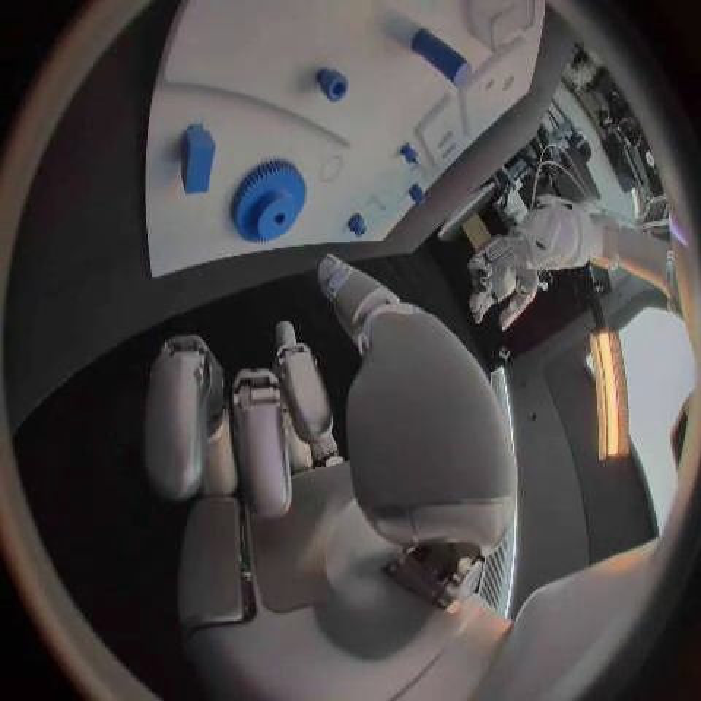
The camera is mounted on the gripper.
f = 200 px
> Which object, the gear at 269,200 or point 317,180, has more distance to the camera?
Point 317,180 is the more distant one.
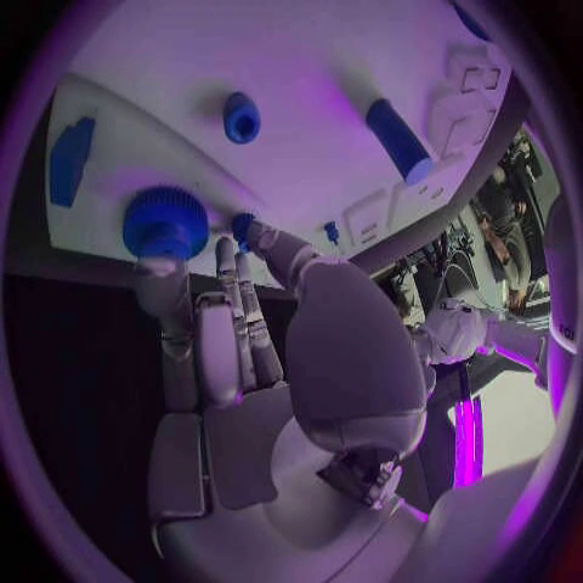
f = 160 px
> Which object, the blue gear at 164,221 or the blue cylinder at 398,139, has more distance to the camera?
The blue gear is the more distant one.
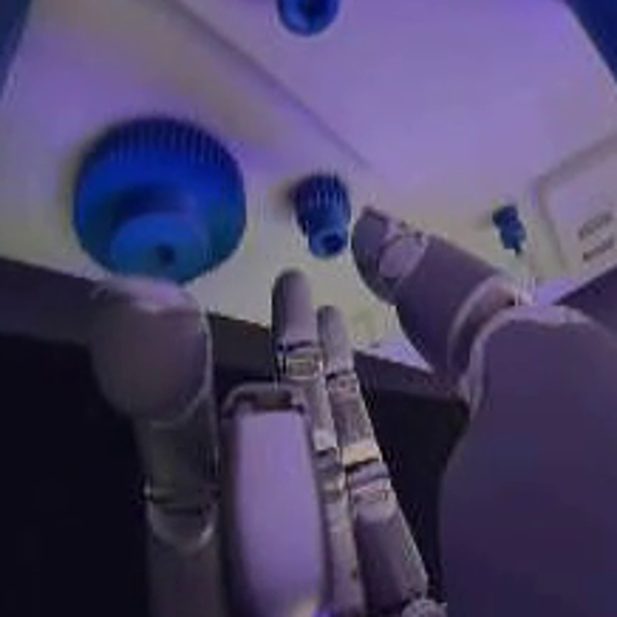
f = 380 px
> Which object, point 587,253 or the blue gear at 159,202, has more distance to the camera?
Point 587,253 is the more distant one.
